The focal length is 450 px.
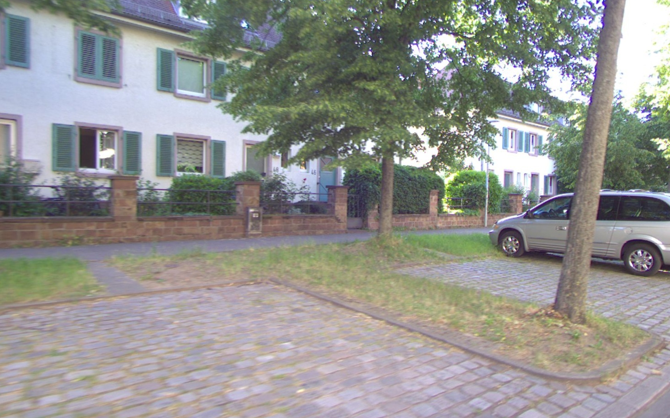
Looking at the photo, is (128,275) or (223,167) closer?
(128,275)

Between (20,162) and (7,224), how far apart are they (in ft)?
5.79

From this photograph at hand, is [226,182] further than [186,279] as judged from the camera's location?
Yes

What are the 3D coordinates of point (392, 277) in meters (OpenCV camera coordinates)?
(0.99, 1.13, 7.76)

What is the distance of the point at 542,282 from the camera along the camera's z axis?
8046 mm

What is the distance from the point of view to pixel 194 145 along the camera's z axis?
53.8 ft

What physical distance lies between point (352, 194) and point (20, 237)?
9895 mm

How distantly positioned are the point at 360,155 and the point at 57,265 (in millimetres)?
5335

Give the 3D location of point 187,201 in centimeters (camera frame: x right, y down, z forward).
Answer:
(-392, -20, 1216)

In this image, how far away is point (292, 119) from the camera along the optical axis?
8.47 meters

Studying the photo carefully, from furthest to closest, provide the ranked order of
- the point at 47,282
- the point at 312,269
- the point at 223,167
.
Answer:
the point at 223,167 > the point at 312,269 > the point at 47,282

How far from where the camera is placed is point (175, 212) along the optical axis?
12014mm

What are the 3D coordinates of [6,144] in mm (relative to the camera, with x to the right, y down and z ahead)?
(-9164, -1741, 12861)

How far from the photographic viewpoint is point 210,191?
42.7ft

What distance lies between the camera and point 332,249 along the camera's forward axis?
10.6 metres

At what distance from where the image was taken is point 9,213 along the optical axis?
9.94 meters

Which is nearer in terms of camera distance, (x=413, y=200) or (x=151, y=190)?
(x=151, y=190)

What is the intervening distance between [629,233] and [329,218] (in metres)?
8.35

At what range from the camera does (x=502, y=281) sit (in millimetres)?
8093

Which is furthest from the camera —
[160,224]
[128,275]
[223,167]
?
[223,167]

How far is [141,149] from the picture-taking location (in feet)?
49.0

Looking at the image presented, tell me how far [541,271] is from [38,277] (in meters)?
8.85

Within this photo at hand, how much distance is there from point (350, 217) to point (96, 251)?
8448 mm
